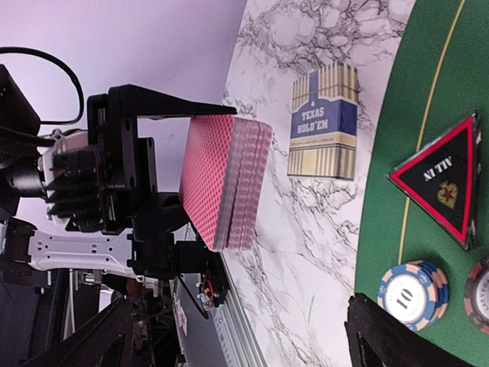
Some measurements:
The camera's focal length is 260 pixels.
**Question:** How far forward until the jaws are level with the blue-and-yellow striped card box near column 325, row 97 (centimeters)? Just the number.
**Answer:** 13.8

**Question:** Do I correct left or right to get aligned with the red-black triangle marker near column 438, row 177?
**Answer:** right

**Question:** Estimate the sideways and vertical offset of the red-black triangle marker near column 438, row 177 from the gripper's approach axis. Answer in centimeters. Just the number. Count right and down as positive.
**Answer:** +10.1, -4.2

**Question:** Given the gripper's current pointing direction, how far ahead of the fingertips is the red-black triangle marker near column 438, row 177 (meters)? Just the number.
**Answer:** 0.036

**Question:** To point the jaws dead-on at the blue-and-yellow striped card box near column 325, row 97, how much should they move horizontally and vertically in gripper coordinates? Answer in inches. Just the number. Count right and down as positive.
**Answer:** +2.6, -2.5

